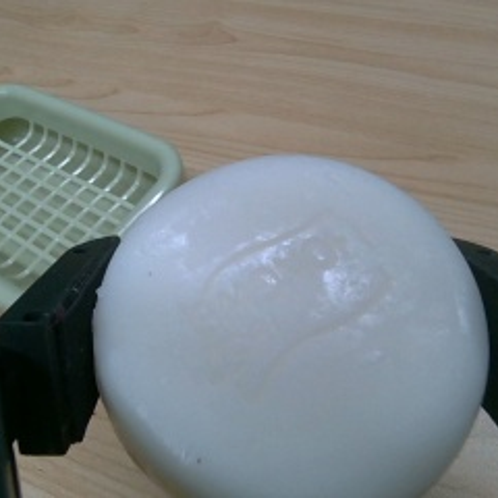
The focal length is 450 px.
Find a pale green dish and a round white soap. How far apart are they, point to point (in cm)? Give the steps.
Pale green dish: pixel (30, 177), depth: about 19.7 cm
Round white soap: pixel (291, 347), depth: about 6.6 cm
Offset in the image plane: about 10.9 cm
Depth offset = 19.7 - 6.6 = 13.1 cm
Total distance = sqrt(offset in the image plane^2 + depth offset^2) = sqrt(10.9^2 + 13.1^2) = 17.0 cm
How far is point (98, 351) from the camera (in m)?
0.073
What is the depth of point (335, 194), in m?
0.077
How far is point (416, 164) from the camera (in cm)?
19.8
